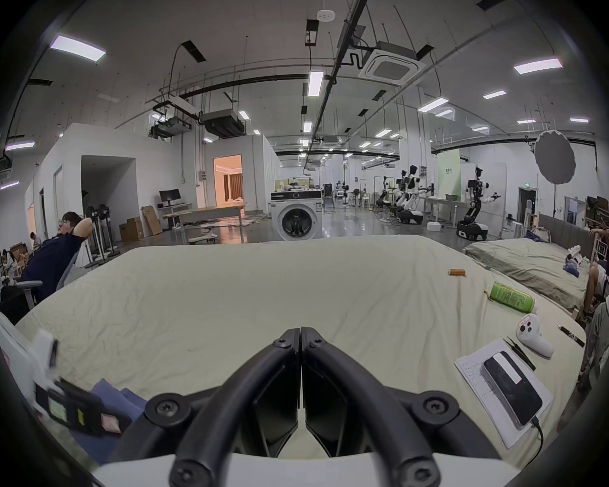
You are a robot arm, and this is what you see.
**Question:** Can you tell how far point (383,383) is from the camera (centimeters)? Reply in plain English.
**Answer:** The photo places point (383,383) at a depth of 23 cm.

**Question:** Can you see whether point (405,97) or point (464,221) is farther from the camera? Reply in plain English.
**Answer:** Comparing point (405,97) with point (464,221), the object at greater depth is point (405,97).

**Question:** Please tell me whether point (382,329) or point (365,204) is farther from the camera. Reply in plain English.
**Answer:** Ranking point (382,329) and point (365,204) by depth, the farther comes out as point (365,204).

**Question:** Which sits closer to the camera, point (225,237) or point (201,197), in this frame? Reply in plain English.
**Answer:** Of point (225,237) and point (201,197), nearest the camera position is point (225,237).

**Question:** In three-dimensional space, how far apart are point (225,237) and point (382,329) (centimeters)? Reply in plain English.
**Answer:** The 3D distance between point (225,237) and point (382,329) comes to 396 cm.

